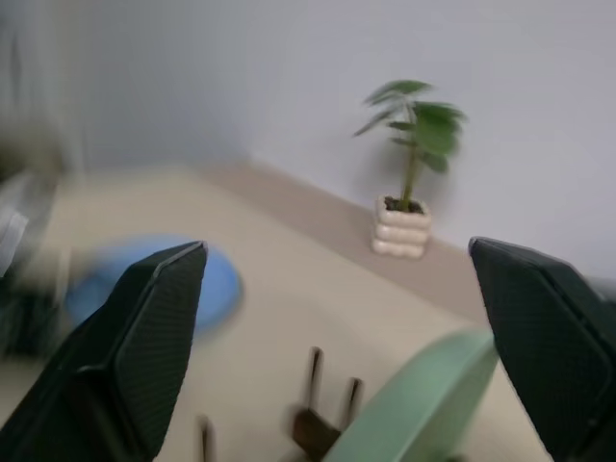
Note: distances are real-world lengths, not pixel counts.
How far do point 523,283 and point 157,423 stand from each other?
7.6 cm

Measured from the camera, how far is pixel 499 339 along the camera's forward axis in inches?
3.46

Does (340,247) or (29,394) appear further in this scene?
(340,247)

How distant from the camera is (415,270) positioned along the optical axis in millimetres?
596

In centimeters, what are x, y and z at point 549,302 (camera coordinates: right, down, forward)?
(4.5, 1.3, 6.8)

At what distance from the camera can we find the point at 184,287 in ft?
0.275

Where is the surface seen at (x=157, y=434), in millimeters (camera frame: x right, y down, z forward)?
(-26, 37, 68)

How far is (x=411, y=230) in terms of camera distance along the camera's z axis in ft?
1.996

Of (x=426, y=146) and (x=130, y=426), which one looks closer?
(x=130, y=426)

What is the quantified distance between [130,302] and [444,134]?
563mm

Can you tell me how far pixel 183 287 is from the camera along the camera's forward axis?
83mm

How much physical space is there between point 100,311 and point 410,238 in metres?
0.588

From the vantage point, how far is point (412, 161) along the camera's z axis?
0.605 meters

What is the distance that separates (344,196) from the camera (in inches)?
31.76

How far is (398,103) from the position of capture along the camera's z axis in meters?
0.604

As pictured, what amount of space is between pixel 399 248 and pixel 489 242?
54.2 centimetres

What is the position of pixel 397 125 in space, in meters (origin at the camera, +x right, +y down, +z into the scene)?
(0.147, -0.165, 0.593)

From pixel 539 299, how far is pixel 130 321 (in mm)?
74

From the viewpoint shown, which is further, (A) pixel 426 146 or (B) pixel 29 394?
(A) pixel 426 146

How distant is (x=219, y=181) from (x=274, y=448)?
23.68 inches

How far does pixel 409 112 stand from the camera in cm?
58.0
